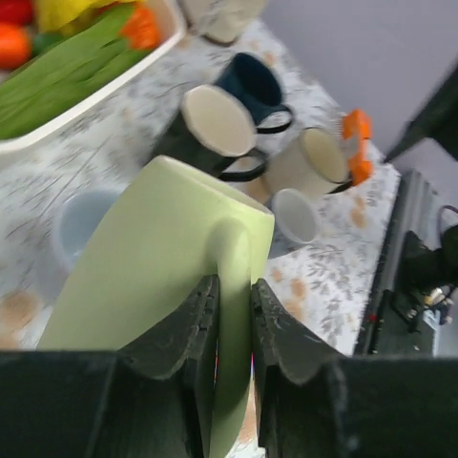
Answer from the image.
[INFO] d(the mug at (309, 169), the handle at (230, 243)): 400 mm
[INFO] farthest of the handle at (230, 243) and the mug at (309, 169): the mug
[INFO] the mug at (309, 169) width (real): 116 mm
